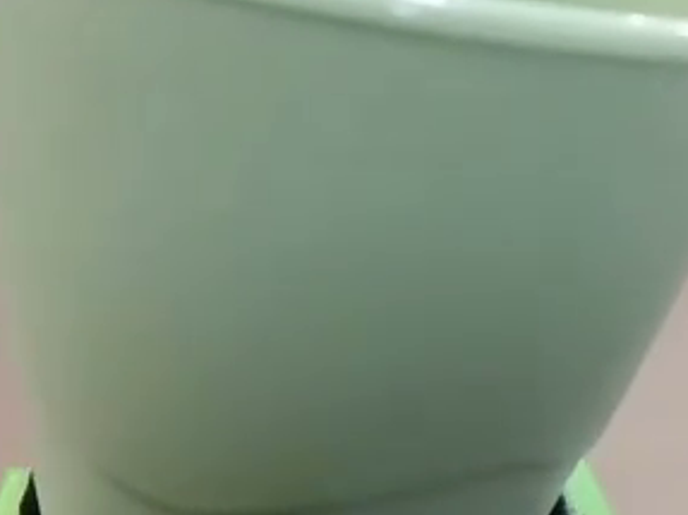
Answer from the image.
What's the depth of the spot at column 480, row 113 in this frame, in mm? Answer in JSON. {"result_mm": 53}
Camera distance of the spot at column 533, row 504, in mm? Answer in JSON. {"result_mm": 87}
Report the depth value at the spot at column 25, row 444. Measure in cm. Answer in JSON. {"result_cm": 22.2}
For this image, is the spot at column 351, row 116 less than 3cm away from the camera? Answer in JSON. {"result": false}
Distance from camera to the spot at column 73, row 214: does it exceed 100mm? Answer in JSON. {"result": false}
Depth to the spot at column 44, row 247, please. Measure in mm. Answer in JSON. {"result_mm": 66}
